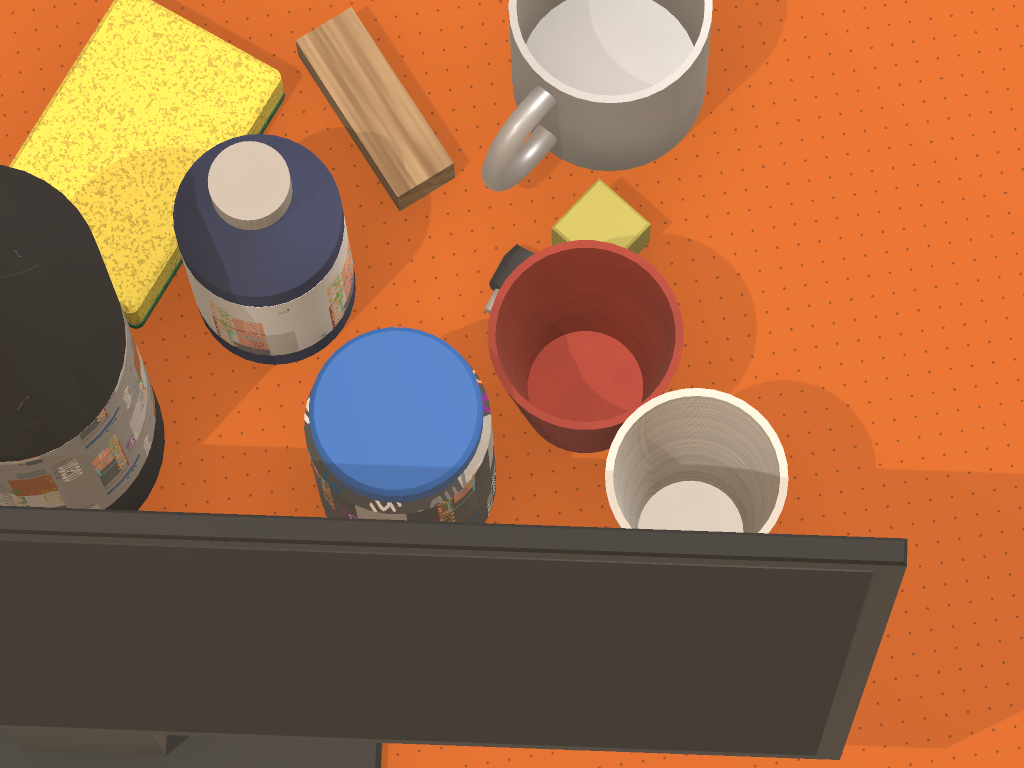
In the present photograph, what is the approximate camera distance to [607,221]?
5.761 ft

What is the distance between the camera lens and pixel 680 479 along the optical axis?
175.2 centimetres

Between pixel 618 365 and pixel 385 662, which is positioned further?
pixel 618 365

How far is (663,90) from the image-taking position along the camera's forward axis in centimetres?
170.5

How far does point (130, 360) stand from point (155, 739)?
15.2 cm

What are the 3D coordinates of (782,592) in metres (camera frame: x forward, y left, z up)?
(1.318, -0.079, -0.061)

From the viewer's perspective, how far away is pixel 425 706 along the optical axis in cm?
153.4

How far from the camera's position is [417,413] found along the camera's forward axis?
164.0 cm

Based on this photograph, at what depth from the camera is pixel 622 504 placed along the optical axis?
5.536ft

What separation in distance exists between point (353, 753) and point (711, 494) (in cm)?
17.2

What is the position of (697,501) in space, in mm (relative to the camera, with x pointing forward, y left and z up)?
(1753, -72, -46)

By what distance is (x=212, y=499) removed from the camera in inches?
69.29

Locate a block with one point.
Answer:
(375, 109)

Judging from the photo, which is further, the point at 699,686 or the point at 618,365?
the point at 618,365

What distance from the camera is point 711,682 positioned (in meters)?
1.47

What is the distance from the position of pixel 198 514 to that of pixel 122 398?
353 millimetres

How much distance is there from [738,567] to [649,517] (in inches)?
18.35

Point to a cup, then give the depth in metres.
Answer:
(697, 466), 1.738 metres

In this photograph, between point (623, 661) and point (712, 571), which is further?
point (623, 661)
